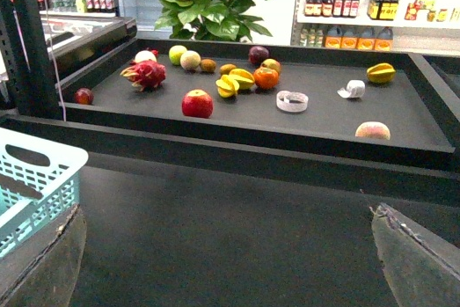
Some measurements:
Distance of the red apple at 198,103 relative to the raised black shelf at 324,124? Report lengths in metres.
0.371 metres.
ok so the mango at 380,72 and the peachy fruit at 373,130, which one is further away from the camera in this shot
The mango.
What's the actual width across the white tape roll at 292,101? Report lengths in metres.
0.094 metres.
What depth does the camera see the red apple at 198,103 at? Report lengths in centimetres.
102.1 centimetres.
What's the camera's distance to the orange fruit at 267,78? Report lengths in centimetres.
120.1 centimetres.
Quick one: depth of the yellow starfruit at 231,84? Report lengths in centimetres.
116.9 centimetres.
